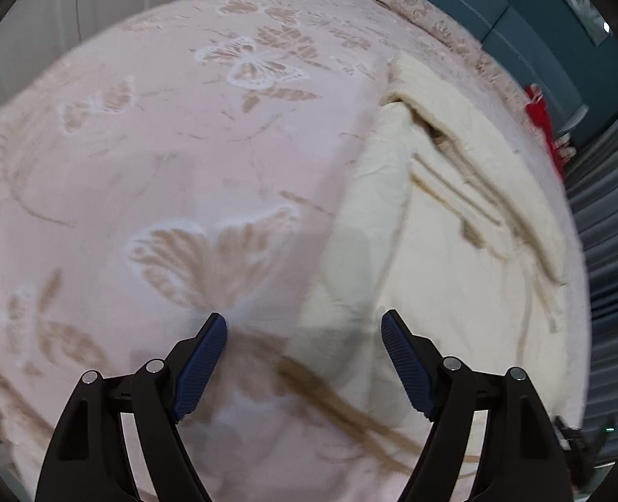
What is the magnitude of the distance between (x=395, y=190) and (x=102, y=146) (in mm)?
208

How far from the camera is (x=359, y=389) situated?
116 millimetres

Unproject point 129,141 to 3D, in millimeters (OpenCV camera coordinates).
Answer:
(-120, -73, 126)

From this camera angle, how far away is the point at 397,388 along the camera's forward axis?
12.0cm

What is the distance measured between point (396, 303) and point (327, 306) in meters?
0.042

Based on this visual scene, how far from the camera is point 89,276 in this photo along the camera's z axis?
0.094 metres

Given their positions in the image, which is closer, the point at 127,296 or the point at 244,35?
the point at 127,296

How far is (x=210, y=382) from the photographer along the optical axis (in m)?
0.105

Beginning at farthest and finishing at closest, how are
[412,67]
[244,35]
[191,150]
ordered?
[412,67]
[244,35]
[191,150]

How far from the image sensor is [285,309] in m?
0.134

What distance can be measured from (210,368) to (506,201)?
365 mm

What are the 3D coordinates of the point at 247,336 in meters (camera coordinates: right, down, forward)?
(-0.031, 0.044, 0.121)

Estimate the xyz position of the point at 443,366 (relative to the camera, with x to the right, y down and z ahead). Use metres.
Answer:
(0.046, 0.039, 0.070)

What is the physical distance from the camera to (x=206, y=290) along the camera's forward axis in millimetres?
120

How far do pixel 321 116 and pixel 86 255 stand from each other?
8.23 inches

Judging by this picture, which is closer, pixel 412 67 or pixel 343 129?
pixel 343 129

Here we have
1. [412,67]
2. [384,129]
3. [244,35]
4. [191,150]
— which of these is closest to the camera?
[191,150]

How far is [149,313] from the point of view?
10.4cm

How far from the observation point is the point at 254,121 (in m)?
0.172

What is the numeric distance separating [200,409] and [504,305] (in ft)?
0.843

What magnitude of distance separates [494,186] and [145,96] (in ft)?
1.257

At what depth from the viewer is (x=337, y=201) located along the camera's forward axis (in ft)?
0.574

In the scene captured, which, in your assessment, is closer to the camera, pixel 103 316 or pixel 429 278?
pixel 103 316
